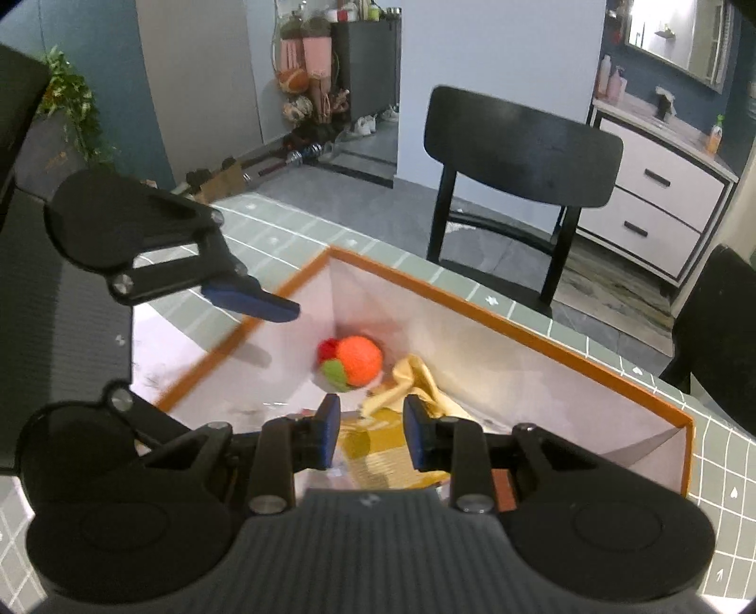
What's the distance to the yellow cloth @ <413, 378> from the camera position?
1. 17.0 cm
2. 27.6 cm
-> 2
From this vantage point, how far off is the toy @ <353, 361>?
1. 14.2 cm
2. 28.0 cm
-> 2
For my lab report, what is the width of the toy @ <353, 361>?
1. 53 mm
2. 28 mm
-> 1
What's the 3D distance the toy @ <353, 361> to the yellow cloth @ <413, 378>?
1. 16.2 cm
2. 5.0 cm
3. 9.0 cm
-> 2
